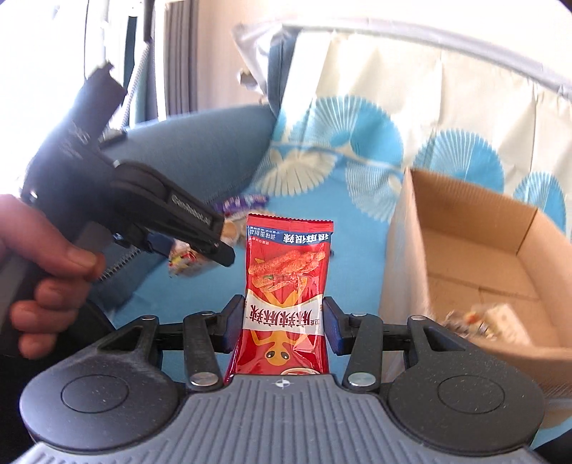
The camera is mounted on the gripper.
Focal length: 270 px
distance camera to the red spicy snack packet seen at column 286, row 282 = 142 mm
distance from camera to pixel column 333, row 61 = 568 mm
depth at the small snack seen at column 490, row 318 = 219 mm
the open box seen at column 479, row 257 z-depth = 357 mm
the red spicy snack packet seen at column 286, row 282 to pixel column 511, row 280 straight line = 396 mm
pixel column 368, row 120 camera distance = 561 mm
